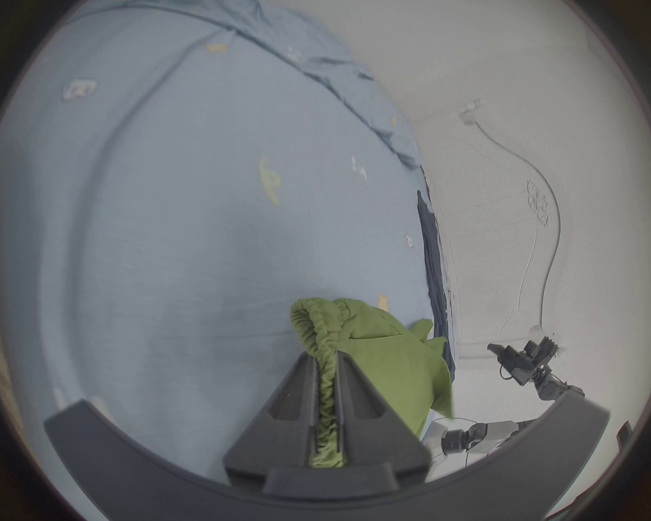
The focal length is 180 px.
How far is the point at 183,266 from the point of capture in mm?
94

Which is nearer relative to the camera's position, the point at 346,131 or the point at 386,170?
the point at 346,131

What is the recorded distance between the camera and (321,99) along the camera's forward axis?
0.891 ft

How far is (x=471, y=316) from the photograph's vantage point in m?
0.680

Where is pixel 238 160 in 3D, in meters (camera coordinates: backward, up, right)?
(-0.134, 0.088, -0.077)

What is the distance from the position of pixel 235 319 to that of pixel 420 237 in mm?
543

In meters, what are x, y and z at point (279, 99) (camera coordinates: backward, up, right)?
(-0.186, 0.222, -0.063)

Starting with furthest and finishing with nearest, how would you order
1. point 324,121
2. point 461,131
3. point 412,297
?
point 461,131, point 412,297, point 324,121

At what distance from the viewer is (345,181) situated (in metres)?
0.253

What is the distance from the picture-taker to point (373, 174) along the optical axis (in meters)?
0.342

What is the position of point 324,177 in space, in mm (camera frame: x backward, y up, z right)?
(-218, 108, -1)

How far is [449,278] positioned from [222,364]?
0.981 meters

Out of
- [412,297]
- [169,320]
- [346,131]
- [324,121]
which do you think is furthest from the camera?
[412,297]

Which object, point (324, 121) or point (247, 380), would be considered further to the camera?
point (324, 121)

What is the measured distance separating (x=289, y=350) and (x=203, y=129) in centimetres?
20.4

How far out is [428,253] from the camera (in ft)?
1.733

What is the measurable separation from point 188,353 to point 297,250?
0.393ft

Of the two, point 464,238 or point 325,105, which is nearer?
point 325,105

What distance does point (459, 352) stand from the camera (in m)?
0.692

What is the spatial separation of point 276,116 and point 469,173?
1.025m

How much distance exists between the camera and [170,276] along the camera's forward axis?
0.087 meters

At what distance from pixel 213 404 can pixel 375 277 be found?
0.239 m

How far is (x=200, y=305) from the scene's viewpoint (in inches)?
3.84
